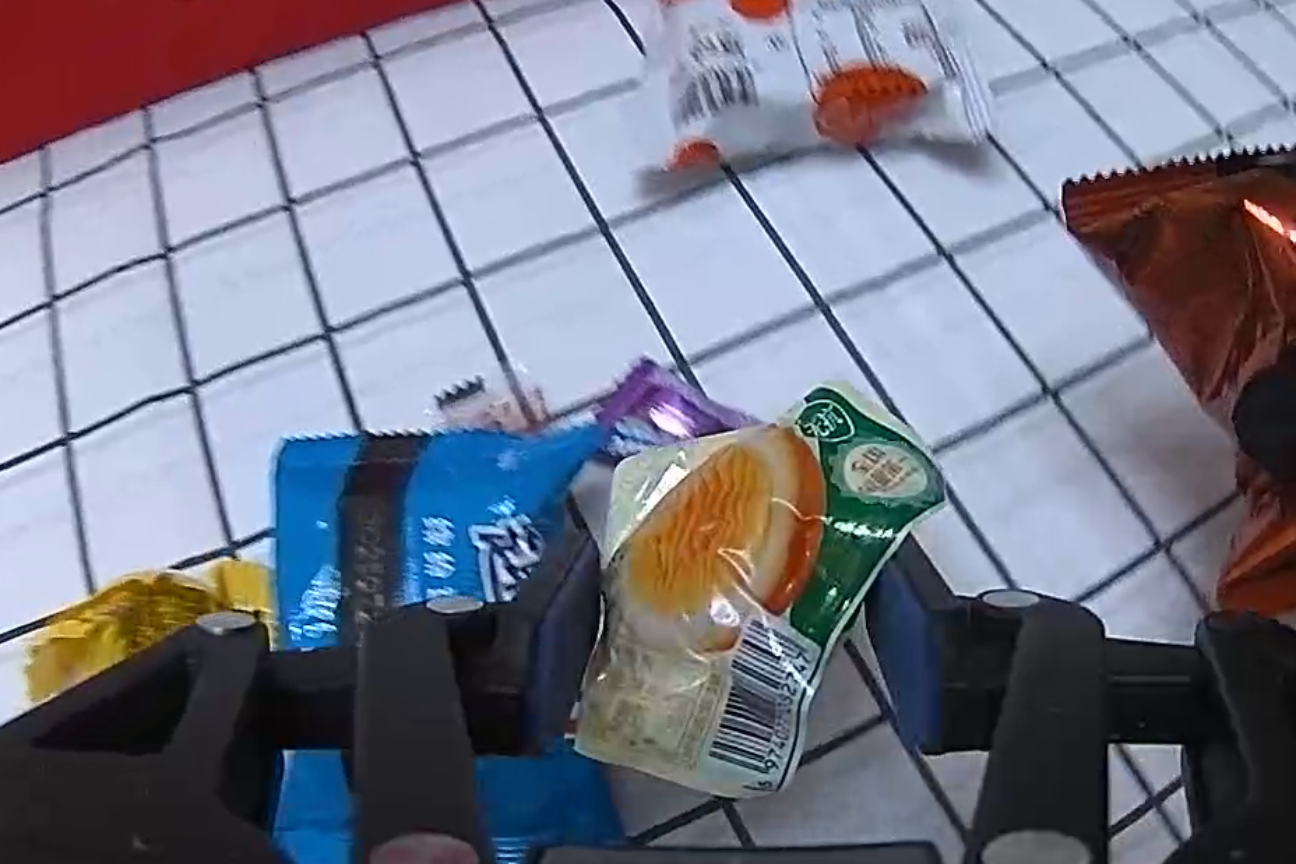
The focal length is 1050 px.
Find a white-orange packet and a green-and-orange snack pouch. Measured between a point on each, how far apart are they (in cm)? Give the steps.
White-orange packet: at (814, 63), depth ~ 27.4 cm
Green-and-orange snack pouch: at (743, 572), depth ~ 14.2 cm
Gap in the image plane ~ 10.4 cm
Depth gap = 27.4 - 14.2 = 13.2 cm
Total distance = sqrt(gap in the image plane**2 + depth gap**2) = sqrt(10.4**2 + 13.2**2) = 16.8 cm
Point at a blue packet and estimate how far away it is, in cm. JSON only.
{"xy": [409, 532], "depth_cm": 18.6}
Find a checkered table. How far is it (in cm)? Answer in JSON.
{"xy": [43, 282], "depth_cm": 25.2}
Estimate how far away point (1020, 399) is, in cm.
24.6
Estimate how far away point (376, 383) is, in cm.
24.1
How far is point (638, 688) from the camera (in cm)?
13.8
